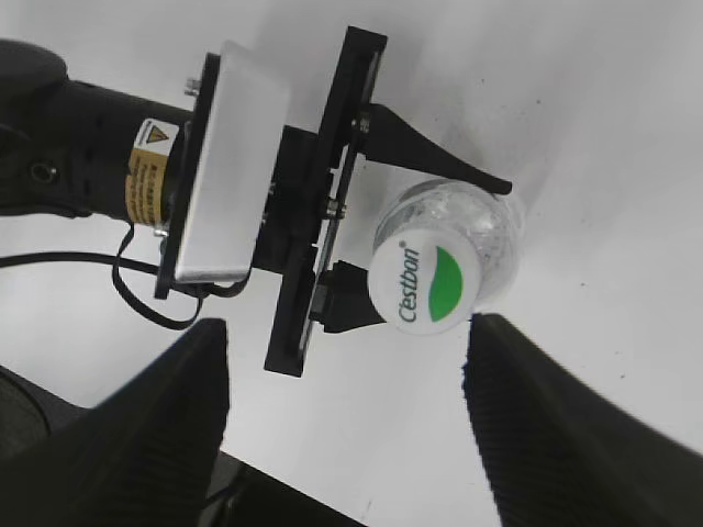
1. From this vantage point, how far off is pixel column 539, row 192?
approx. 0.300 meters
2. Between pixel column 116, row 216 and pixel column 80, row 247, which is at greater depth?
pixel column 80, row 247
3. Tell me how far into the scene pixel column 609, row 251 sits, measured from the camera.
approx. 0.295 meters
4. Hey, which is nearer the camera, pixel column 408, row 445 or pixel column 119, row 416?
pixel column 119, row 416
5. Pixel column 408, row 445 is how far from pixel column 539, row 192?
approx. 0.175 meters
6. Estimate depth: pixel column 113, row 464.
approx. 0.068 meters
